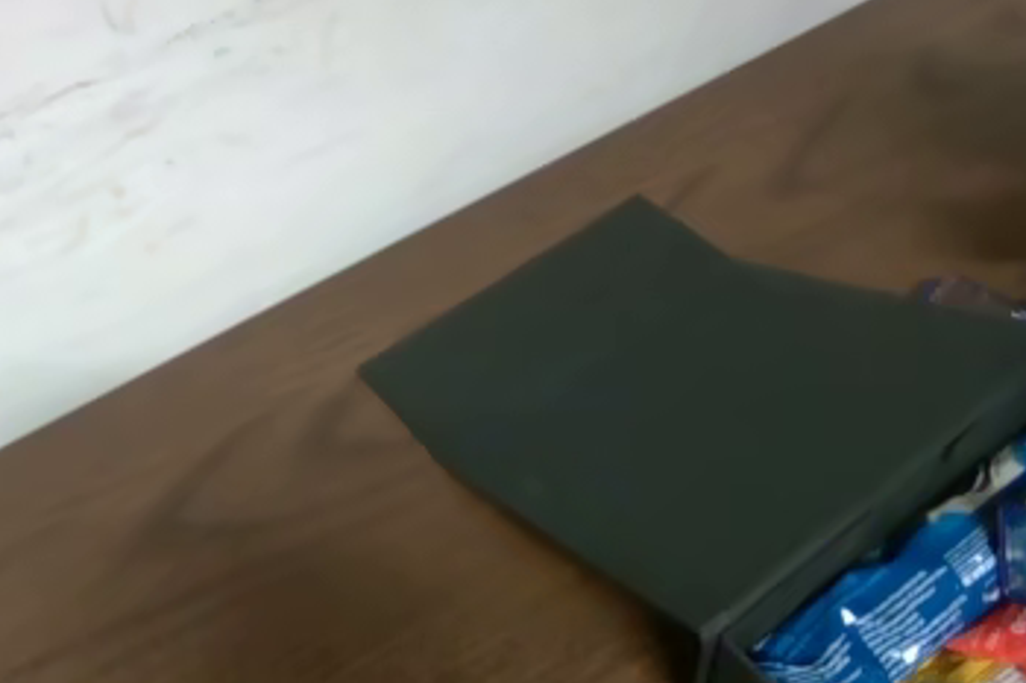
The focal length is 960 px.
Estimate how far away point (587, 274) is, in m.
0.530
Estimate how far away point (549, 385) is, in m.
0.478
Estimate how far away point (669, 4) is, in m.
0.581
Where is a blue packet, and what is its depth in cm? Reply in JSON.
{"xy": [907, 599], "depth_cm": 34.6}
